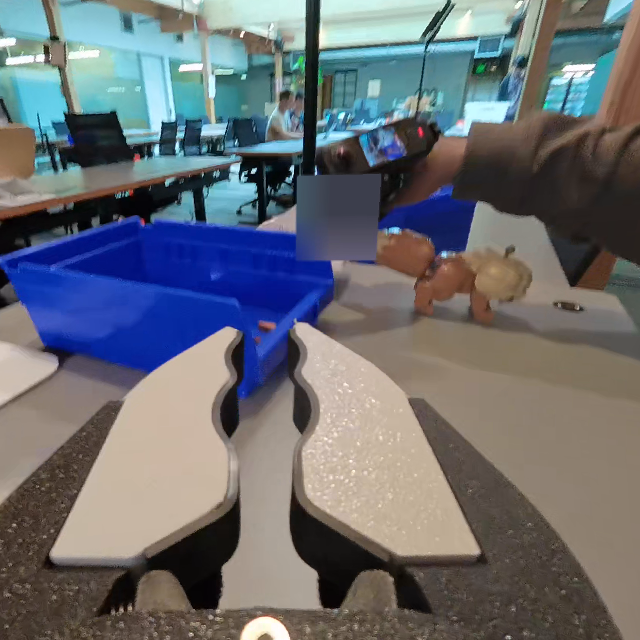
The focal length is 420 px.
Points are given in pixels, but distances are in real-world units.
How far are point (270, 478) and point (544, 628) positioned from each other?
9.80 inches

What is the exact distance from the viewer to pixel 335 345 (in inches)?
4.55

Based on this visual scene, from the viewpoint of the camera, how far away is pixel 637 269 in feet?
11.52

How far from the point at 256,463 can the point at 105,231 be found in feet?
1.26

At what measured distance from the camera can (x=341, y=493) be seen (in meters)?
0.07

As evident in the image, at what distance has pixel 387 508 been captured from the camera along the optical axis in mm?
70

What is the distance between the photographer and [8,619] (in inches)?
1.85

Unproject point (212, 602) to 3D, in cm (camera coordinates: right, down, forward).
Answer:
(-5.8, 15.0, 20.0)

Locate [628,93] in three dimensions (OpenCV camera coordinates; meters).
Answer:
(0.915, -0.672, 1.476)

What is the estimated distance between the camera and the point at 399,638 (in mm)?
48

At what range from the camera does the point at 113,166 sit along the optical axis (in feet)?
9.12

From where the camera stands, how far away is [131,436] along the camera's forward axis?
79 millimetres

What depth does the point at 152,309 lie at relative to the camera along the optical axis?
34.3 cm

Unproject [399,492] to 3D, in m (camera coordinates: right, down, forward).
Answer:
(0.013, 0.031, 0.073)
